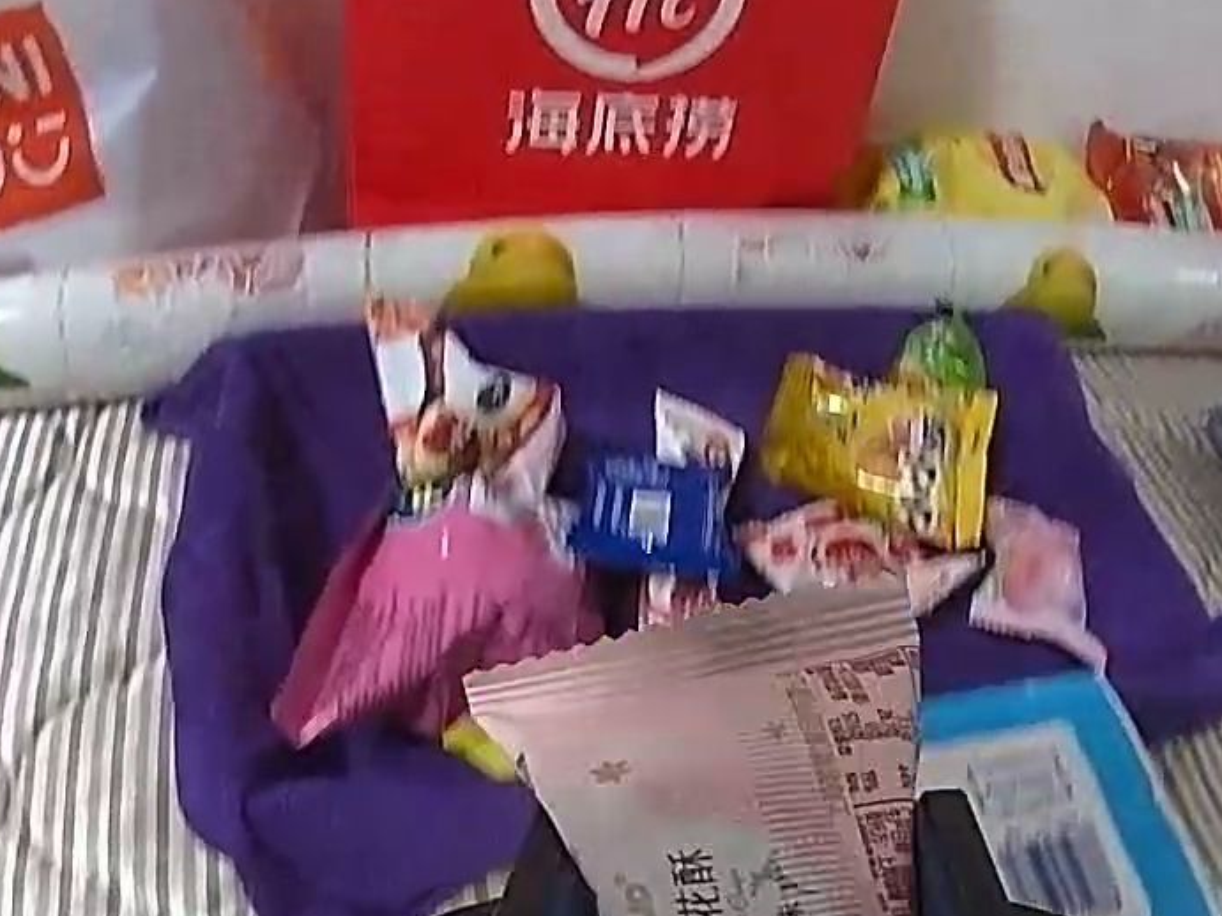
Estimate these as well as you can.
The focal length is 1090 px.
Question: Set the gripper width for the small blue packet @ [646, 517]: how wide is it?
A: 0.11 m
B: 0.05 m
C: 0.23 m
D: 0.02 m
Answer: B

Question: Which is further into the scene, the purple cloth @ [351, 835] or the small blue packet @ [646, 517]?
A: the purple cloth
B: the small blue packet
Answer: B

